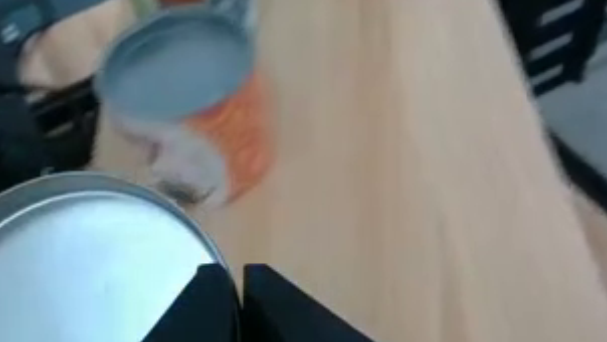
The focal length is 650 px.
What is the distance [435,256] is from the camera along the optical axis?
24.9cm

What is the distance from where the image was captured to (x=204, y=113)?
230mm

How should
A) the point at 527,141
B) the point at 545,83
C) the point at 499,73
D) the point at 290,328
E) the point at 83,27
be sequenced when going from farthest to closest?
1. the point at 545,83
2. the point at 83,27
3. the point at 499,73
4. the point at 527,141
5. the point at 290,328

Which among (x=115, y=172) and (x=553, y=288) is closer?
(x=553, y=288)

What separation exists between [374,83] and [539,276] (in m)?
0.108

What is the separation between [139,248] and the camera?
15.2 cm

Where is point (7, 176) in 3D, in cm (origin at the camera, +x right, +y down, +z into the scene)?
(-21.3, 0.3, 44.0)

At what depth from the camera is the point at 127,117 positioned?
0.228m

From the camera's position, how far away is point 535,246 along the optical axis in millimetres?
250

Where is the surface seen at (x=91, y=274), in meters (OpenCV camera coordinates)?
(-0.052, 0.025, 0.153)

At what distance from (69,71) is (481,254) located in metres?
0.401

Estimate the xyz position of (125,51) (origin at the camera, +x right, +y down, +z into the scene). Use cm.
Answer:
(-7.2, -4.8, 25.5)

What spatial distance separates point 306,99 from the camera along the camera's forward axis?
30.0 centimetres

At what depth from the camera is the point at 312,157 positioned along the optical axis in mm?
280

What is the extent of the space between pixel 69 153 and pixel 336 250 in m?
0.285

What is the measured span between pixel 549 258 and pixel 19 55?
0.460 metres

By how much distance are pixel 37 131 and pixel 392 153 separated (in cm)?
30.4

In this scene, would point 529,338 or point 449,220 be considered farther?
point 449,220

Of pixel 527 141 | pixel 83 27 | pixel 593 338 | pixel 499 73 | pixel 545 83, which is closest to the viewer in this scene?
pixel 593 338

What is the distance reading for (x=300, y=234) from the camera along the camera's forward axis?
25.7cm

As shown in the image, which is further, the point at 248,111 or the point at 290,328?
the point at 248,111

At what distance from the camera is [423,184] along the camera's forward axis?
0.880ft
